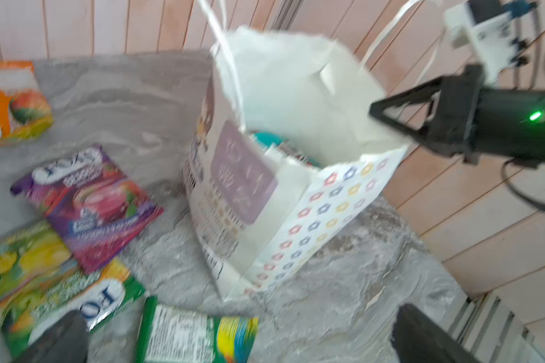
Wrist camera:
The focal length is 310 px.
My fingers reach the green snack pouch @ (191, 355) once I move 5.3cm to the left, 25.2cm down and 13.9cm forward.
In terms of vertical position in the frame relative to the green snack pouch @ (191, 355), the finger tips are further up.
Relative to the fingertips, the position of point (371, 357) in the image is lower.
